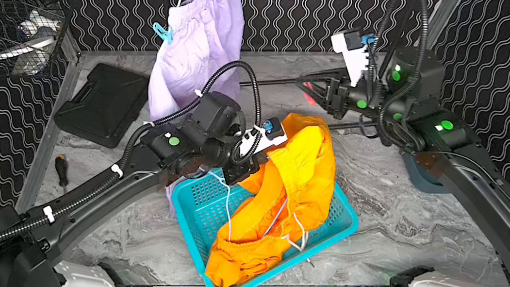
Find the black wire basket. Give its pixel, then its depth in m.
(21, 30), 0.858 m
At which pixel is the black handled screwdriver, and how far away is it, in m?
(61, 163), 0.959 m
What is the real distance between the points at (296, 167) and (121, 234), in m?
0.454
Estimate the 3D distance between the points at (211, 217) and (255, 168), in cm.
30.4
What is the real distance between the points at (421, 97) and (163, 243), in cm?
64.0
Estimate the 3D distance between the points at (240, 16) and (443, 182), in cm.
58.2
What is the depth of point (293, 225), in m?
0.775
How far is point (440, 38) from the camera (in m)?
1.162
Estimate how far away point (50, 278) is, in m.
0.423
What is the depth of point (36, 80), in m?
1.045
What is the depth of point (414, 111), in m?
0.536
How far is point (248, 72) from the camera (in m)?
0.616
